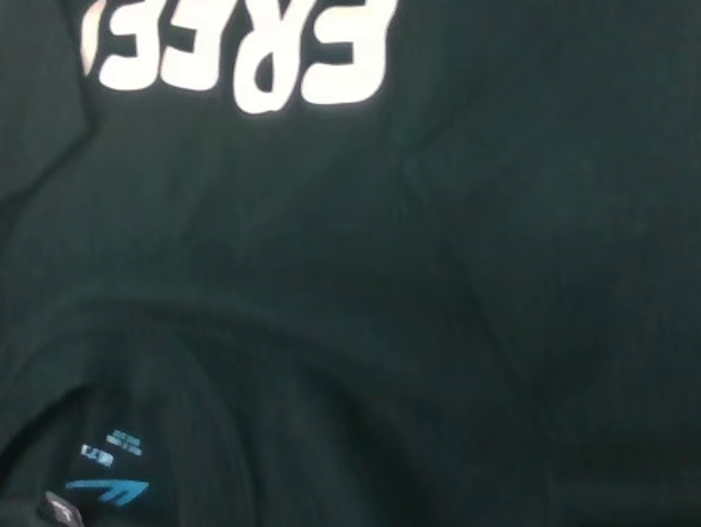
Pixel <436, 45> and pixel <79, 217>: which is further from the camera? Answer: pixel <79, 217>
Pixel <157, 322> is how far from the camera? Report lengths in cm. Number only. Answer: 34.7
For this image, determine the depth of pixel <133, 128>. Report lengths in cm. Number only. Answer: 38.2
